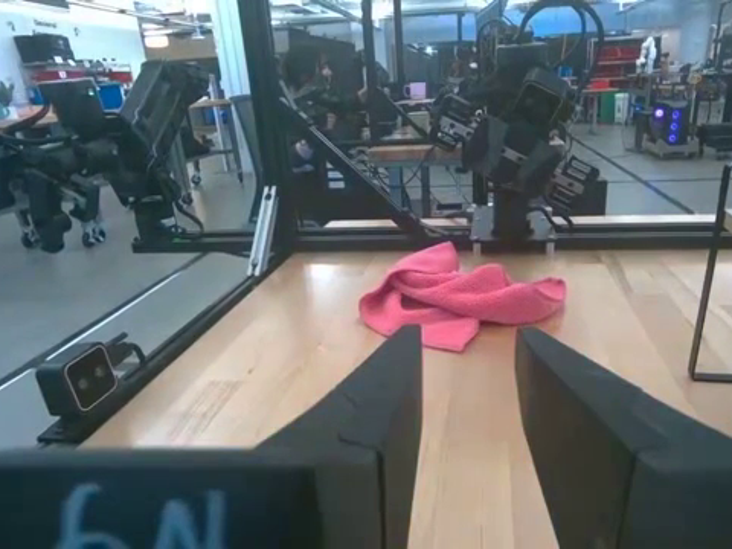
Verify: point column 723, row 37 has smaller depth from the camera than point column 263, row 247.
no

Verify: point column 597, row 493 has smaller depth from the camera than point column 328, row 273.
yes

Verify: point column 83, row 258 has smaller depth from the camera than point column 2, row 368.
no

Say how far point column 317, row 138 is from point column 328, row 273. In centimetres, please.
21.1 cm

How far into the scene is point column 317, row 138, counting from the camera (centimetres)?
76.7 cm

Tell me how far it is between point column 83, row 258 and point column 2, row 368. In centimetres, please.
186.0 cm

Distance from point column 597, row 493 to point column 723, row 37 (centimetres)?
551.5 cm

